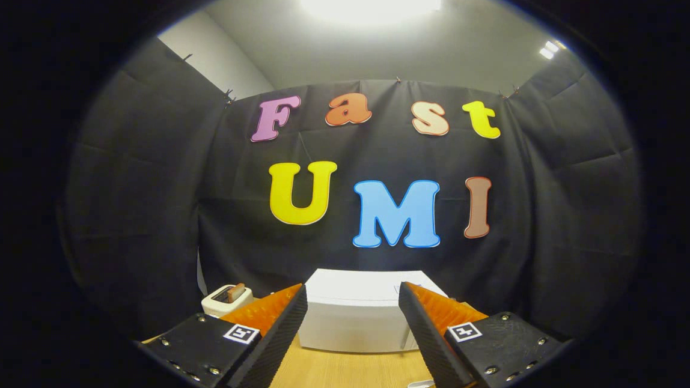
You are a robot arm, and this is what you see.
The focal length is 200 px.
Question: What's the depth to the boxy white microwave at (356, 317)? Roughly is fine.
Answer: 39 cm

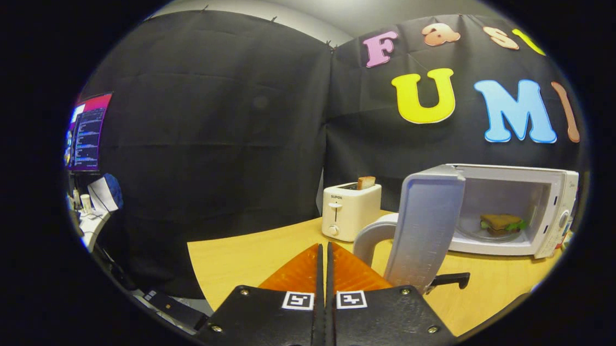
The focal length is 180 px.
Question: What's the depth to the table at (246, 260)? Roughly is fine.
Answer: 32 cm

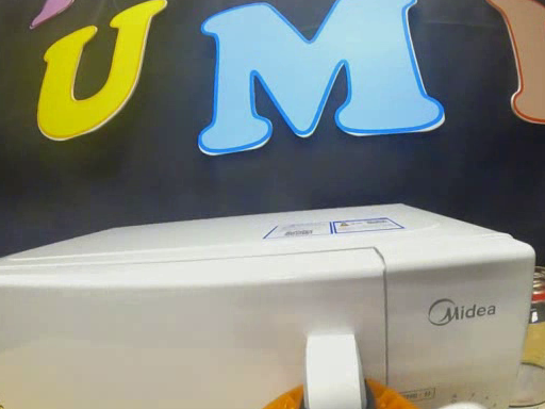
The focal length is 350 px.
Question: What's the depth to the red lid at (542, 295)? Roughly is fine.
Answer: 15 cm

